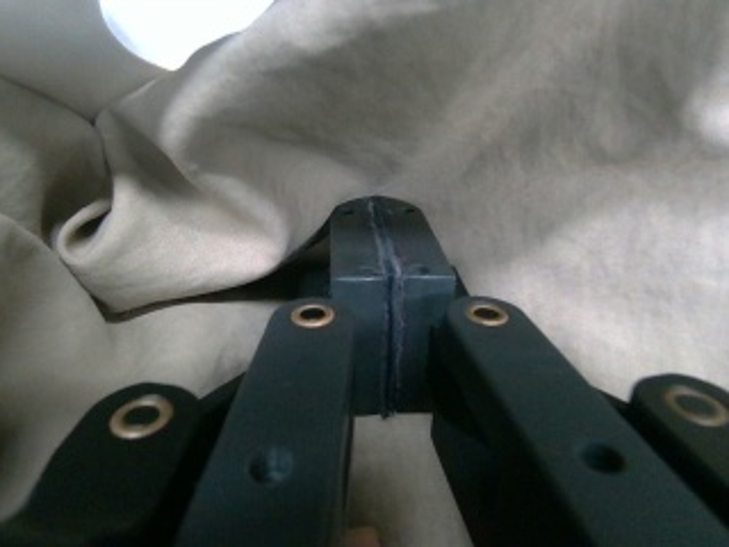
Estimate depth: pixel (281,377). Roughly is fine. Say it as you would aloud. Seven centimetres
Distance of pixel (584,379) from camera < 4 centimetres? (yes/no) No
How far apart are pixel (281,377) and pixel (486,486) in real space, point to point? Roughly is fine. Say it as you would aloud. Three centimetres
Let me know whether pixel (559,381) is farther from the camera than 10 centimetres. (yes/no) No
